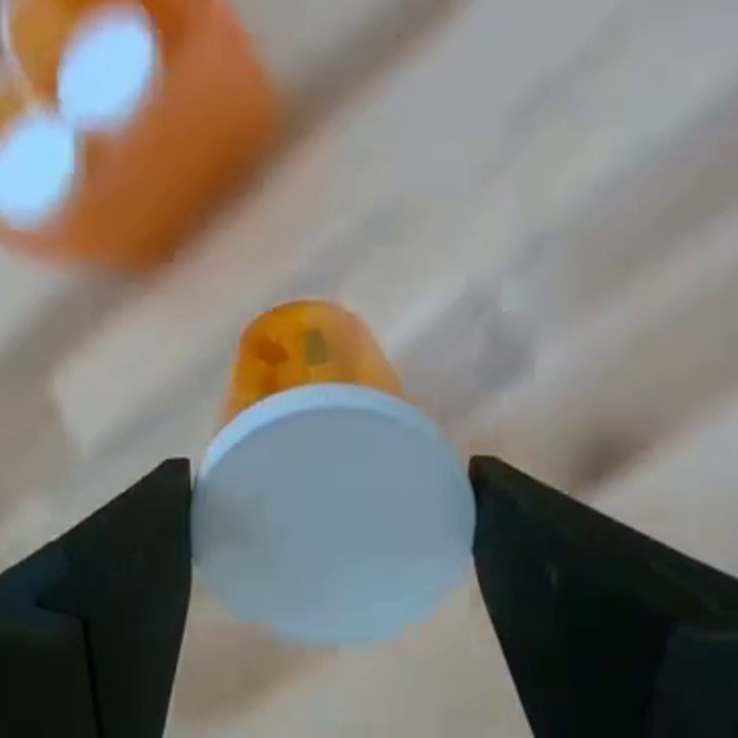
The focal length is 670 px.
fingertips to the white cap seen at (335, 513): 0.6 cm
